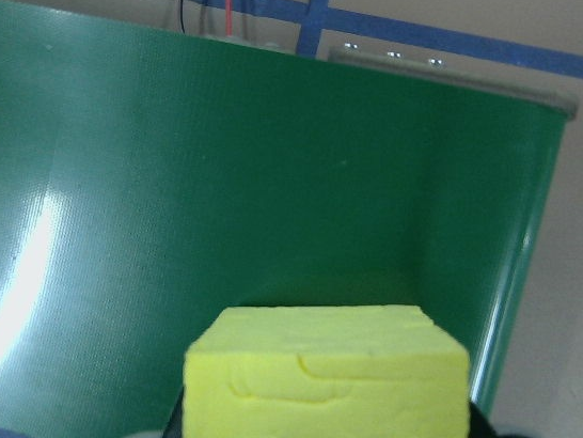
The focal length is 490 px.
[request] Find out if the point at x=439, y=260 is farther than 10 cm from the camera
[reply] Yes
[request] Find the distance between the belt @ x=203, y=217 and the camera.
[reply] 16.6 cm
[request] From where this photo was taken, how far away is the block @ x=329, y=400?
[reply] 11.4 cm
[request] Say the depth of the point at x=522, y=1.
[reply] 22.3 cm
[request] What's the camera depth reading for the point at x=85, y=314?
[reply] 17.2 cm
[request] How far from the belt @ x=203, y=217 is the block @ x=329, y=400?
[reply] 7.8 cm
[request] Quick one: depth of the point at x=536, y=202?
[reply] 16.2 cm
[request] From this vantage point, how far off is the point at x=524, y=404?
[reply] 22.9 cm
